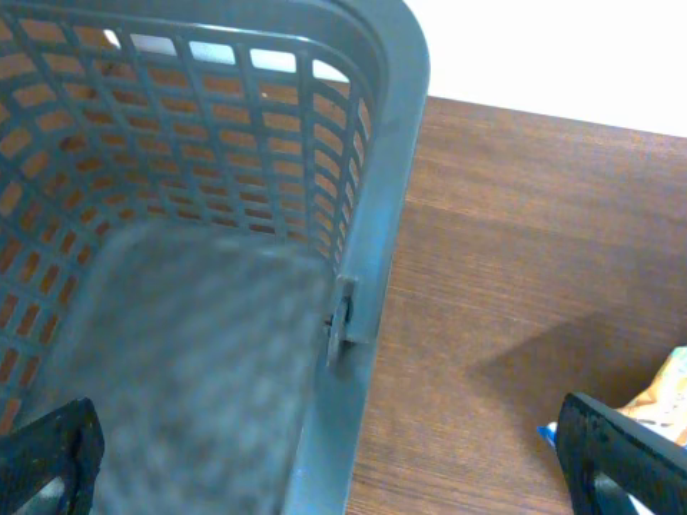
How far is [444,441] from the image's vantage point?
394 millimetres

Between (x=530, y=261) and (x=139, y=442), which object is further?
(x=530, y=261)

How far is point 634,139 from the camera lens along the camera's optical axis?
521 mm

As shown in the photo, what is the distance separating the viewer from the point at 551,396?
16.09 inches

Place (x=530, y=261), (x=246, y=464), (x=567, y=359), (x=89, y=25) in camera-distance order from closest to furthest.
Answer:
(x=89, y=25)
(x=246, y=464)
(x=567, y=359)
(x=530, y=261)

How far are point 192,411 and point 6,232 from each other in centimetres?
18.8

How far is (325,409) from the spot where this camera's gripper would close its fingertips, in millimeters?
47

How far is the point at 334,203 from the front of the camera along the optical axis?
32.9cm

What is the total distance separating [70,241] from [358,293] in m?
0.336

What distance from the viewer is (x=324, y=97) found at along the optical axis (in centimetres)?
25.3

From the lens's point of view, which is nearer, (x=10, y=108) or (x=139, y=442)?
(x=10, y=108)

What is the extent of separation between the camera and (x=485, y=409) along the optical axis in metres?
0.405

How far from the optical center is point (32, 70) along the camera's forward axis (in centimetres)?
29.8

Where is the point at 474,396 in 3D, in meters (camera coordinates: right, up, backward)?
(0.115, -0.122, -0.409)

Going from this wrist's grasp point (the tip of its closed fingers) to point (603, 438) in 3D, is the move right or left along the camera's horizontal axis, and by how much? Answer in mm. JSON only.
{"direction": "right", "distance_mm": 46}

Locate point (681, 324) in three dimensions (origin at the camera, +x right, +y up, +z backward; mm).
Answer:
(313, -62, -434)

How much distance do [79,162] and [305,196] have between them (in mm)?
184

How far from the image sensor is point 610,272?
1.496 feet

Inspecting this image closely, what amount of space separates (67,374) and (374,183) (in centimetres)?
34.0

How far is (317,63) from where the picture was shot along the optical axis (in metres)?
0.251

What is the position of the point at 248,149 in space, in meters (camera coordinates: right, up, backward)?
(-0.065, 0.073, -0.315)

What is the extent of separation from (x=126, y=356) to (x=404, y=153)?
31.6cm

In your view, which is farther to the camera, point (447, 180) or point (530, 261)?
point (447, 180)

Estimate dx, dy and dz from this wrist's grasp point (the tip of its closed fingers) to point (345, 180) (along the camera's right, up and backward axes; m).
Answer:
(0.004, 0.082, -0.196)

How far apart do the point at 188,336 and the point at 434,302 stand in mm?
226

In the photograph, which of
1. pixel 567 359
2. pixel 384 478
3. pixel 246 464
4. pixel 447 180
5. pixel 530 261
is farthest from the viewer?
pixel 447 180

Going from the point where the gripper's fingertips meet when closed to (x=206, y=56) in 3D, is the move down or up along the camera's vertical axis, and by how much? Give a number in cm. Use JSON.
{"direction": "up", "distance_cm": 15.0}
